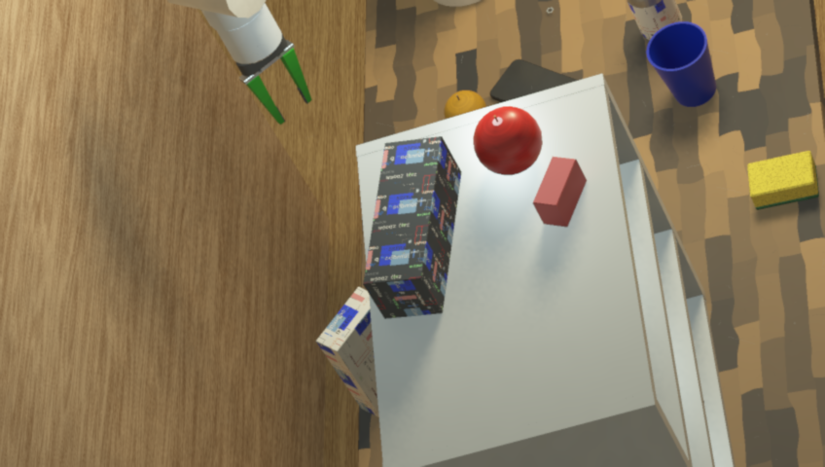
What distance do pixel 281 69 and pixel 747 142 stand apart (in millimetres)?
1428

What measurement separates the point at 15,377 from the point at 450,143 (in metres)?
0.610

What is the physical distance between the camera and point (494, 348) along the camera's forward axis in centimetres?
314.5

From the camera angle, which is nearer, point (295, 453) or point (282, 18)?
point (295, 453)

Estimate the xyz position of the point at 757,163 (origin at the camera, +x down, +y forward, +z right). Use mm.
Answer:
(-92, 3723, 456)

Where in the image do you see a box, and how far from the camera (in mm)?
(412, 228), 3191 mm

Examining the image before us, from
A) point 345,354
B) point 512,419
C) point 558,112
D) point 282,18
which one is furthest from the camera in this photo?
point 282,18

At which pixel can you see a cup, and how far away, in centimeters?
(683, 62), 387.4 centimeters

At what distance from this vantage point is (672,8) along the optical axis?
12.802 feet

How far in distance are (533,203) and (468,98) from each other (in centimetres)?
76.4

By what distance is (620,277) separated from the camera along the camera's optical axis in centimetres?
314.2

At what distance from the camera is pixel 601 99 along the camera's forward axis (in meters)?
3.302

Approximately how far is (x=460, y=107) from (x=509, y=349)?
85.3 cm

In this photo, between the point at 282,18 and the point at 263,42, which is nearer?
the point at 263,42

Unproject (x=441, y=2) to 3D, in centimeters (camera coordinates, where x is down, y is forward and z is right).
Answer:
(-33.8, 412.7, 4.2)

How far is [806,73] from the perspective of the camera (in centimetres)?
382.7

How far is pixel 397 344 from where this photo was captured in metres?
3.196

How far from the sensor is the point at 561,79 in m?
3.961

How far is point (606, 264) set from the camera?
3160mm
